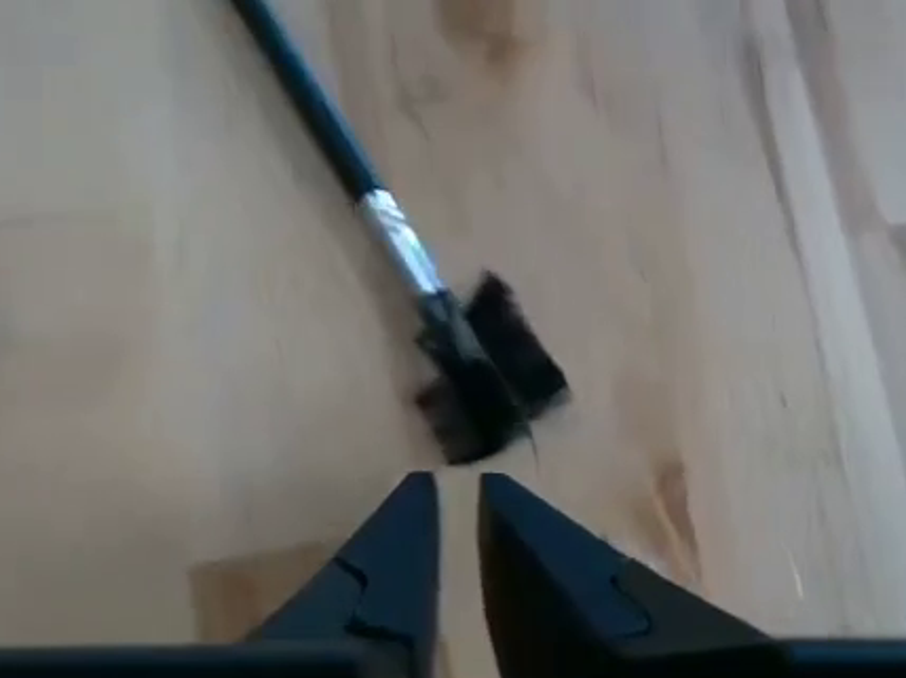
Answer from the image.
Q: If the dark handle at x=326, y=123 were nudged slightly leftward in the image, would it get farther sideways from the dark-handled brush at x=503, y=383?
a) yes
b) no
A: a
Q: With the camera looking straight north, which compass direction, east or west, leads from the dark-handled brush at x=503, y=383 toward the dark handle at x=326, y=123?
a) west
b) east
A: a
